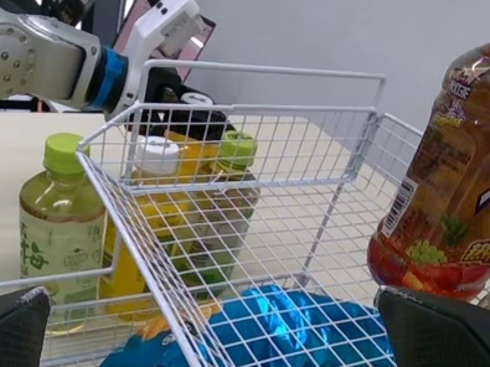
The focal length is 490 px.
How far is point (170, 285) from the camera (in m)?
0.20
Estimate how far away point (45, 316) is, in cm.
9.7
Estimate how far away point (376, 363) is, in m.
0.28
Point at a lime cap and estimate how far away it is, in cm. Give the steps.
Pixel: (60, 160)
Edges: (63, 133), (63, 172)
Apparent span = 172 - 133 = 39 px
True span: about 2.5 cm
Distance from the camera = focal length * true span / apparent span = 490 * 2.5 / 39 = 31.4 cm
